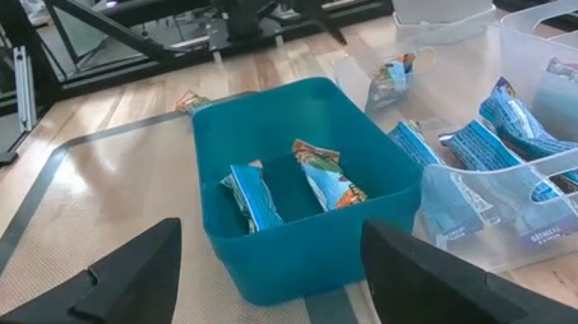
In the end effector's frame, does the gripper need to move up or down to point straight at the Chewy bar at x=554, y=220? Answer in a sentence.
To aim directly at the Chewy bar at x=554, y=220, the end effector must shift, in its own frame, down.
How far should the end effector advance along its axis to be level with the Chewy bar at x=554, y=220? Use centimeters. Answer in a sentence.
For the fingertips to be even with the Chewy bar at x=554, y=220, the arm must advance 10.2 centimetres.
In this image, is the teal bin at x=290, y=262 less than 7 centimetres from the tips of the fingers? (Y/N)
N
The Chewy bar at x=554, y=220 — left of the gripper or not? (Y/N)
N
